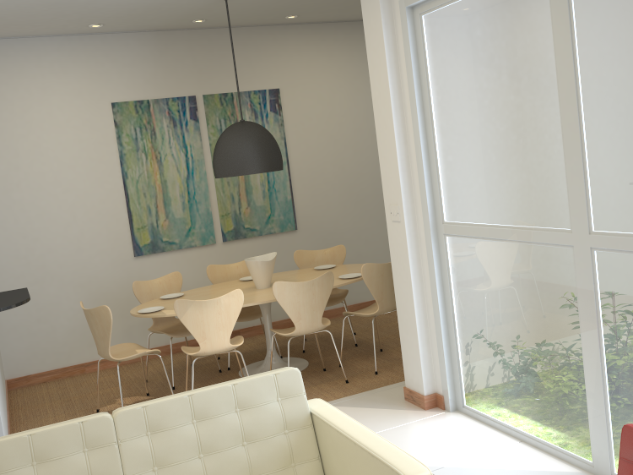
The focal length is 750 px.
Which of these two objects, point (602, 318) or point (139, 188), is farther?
point (139, 188)

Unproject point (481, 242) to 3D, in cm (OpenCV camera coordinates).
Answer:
(99, 3, 446)

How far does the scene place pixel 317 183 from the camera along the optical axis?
8.08 meters

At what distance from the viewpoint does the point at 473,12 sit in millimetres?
4164

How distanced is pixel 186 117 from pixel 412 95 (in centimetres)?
330

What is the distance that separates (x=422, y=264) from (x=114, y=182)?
355 centimetres

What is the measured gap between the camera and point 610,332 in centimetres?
360

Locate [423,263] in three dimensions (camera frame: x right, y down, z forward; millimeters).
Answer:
(714, 171, 4993)

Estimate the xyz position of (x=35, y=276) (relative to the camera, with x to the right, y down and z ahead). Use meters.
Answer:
(-2.62, 0.36, 7.00)

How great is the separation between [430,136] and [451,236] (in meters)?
0.65

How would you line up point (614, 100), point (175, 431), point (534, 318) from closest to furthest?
1. point (175, 431)
2. point (614, 100)
3. point (534, 318)

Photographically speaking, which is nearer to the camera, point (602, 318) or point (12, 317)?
point (602, 318)

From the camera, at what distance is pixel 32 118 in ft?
22.7

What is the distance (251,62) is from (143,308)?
9.58 feet

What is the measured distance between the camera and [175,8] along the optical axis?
21.2 feet

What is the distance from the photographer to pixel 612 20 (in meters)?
3.27

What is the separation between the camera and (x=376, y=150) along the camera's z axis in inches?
328

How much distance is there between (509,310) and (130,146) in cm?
435

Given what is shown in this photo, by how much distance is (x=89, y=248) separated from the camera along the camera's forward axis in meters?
7.18

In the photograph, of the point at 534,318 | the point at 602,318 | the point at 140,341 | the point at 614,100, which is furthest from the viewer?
the point at 140,341

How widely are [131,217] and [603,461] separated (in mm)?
4978

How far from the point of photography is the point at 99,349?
5.78m
